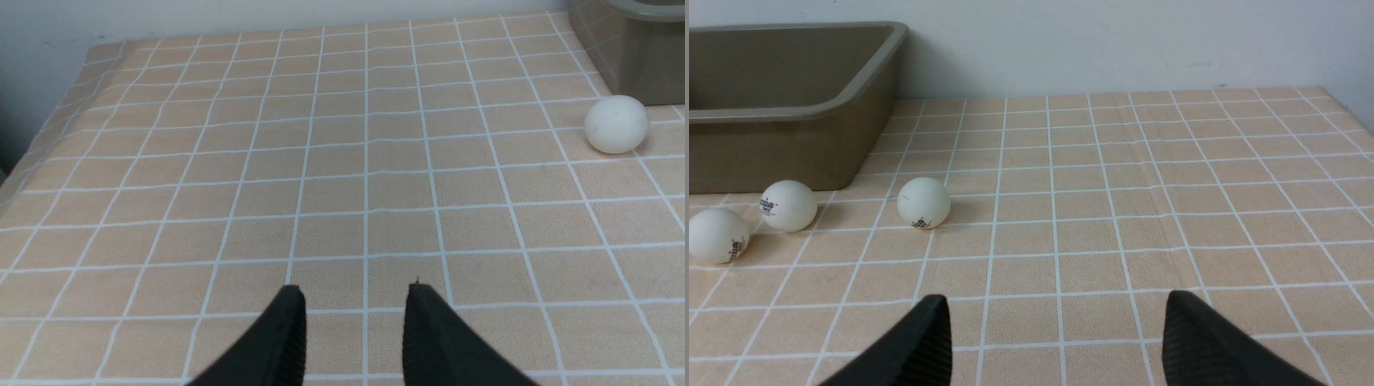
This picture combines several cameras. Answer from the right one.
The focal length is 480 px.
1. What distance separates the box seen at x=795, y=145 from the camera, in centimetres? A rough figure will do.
38 cm.
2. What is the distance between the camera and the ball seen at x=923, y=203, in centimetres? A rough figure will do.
36 cm.
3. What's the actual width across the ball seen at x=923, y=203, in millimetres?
40 mm.
